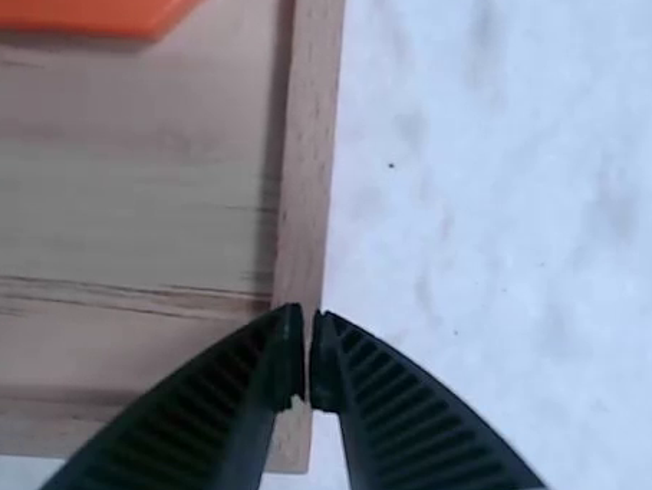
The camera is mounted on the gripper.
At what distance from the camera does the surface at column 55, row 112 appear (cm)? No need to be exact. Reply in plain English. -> The range from the camera to the surface at column 55, row 112 is 13 cm.
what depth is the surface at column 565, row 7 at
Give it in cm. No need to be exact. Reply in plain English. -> Looking through the camera, the surface at column 565, row 7 is about 13 cm away.
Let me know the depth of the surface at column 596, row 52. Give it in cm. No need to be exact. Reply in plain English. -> The surface at column 596, row 52 lies at roughly 13 cm from the camera.
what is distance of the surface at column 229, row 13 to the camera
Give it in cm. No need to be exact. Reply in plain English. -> The z-distance from the camera to the surface at column 229, row 13 is 13 cm.
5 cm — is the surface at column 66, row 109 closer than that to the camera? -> No.
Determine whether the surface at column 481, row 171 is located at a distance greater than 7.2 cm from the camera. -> Yes.
